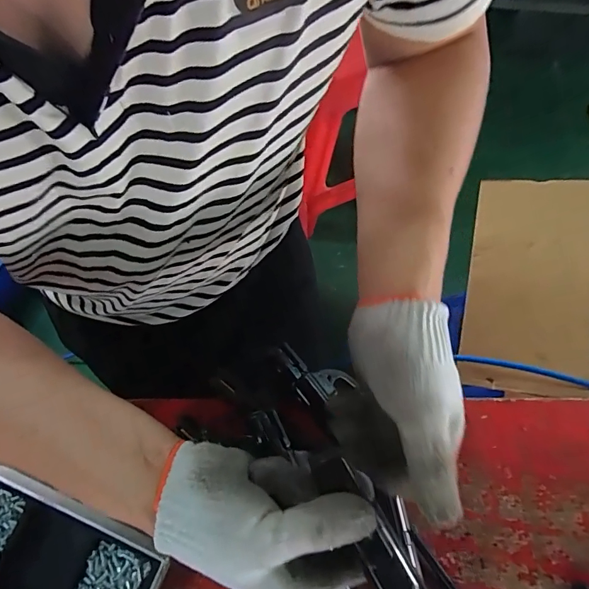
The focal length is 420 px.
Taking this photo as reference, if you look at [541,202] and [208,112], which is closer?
[208,112]

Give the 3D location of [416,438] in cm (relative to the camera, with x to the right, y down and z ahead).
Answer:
(7.1, 8.7, 24.3)

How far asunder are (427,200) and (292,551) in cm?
24.8

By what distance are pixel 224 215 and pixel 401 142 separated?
147mm

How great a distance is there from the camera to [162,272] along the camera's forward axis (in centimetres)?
35.1

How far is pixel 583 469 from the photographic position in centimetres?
45.0

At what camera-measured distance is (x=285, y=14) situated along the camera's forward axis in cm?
22.5

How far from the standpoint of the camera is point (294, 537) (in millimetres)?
223

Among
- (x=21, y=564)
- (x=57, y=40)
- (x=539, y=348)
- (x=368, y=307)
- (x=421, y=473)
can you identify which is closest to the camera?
(x=57, y=40)

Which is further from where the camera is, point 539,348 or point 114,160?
point 539,348

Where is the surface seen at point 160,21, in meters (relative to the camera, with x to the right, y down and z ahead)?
(-0.062, -0.122, 0.202)

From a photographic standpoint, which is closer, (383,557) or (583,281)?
(383,557)

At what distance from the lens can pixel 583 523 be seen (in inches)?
17.05

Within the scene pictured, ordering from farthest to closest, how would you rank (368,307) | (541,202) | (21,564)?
1. (541,202)
2. (21,564)
3. (368,307)

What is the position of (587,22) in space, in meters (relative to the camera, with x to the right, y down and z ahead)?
(0.922, -0.848, 1.510)

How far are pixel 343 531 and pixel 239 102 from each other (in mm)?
252

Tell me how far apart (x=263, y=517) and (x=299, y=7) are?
0.270m

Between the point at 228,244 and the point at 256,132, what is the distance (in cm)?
12.4

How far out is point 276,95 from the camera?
0.259m

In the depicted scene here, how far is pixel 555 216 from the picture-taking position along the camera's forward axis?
672mm

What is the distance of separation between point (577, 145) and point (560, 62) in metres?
0.282

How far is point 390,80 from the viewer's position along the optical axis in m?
0.362

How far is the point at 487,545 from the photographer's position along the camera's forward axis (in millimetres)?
419
